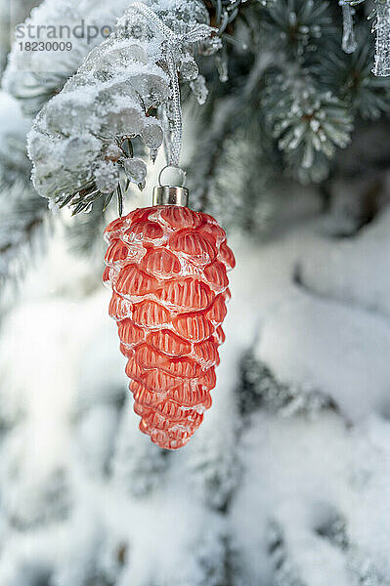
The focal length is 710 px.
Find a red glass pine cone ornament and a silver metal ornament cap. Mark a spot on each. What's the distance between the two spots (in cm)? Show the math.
Red glass pine cone ornament: at (169, 311), depth ~ 27.1 cm
Silver metal ornament cap: at (170, 195), depth ~ 27.9 cm
Gap in the image plane ~ 4.5 cm
Depth gap = 27.9 - 27.1 = 0.8 cm
Straight-line distance = sqrt(gap in the image plane**2 + depth gap**2) = sqrt(4.5**2 + 0.8**2) = 4.6 cm
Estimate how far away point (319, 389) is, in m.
0.37
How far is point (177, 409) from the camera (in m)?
0.28
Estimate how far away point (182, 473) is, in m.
0.40
